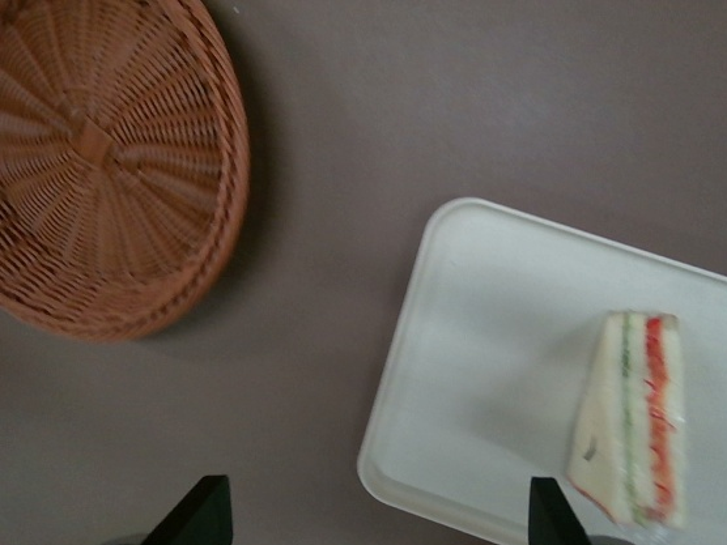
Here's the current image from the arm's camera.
Going 30 centimeters along the direction the fingers point: short of the sandwich at (634, 418) still? Reply YES or NO.

NO

Give a pixel on the cream tray, and its distance along the optical axis in cm.

(497, 366), 39.5 centimeters

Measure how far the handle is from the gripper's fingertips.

Not in view

Point to the reddish-brown basket, then give the depth in cm.

(105, 157), 39.6 centimeters

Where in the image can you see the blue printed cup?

Blue printed cup not visible

